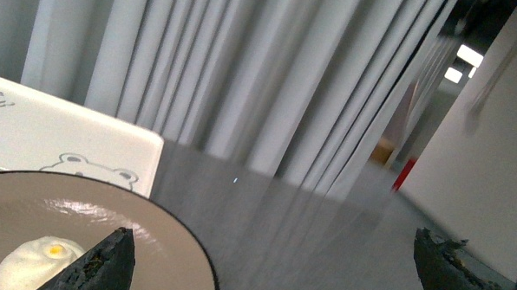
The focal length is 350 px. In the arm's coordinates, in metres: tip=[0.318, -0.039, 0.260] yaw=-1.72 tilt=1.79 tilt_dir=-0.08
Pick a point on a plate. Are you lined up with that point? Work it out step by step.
Plate: at (162, 253)
Where the gripper would land if lowered straight down: below the picture
Error right in the picture: about -0.035 m
Error up in the picture: about 0.175 m
Picture right, in the arm's axes = (cos(yaw), sin(yaw)) = (cos(-1.72), sin(-1.72)) = (-0.149, -0.989)
Picture up, in the arm's axes = (-sin(yaw), cos(yaw)) = (0.989, -0.149)
Move = error right * picture right + error up * picture up = -0.035 * (-0.149, -0.989) + 0.175 * (0.989, -0.149) = (0.178, 0.009) m
Goal = tip + move = (0.318, -0.039) + (0.178, 0.009) = (0.496, -0.030) m
Length of the move = sqrt(0.178^2 + 0.009^2) = 0.178 m
Lined up (within 0.02 m)? 0.178 >= 0.02, so no
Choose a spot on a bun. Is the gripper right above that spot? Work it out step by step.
Bun: at (34, 267)
Where the gripper would land if lowered straight down: below the picture
Error right in the picture: about -0.103 m
Error up in the picture: about 0.091 m
Picture right, in the arm's axes = (cos(yaw), sin(yaw)) = (cos(-1.72), sin(-1.72)) = (-0.149, -0.989)
Picture up, in the arm's axes = (-sin(yaw), cos(yaw)) = (0.989, -0.149)
Move = error right * picture right + error up * picture up = -0.103 * (-0.149, -0.989) + 0.091 * (0.989, -0.149) = (0.105, 0.088) m
Goal = tip + move = (0.318, -0.039) + (0.105, 0.088) = (0.423, 0.049) m
Length of the move = sqrt(0.105^2 + 0.088^2) = 0.137 m
Lined up (within 0.02 m)? 0.137 >= 0.02, so no
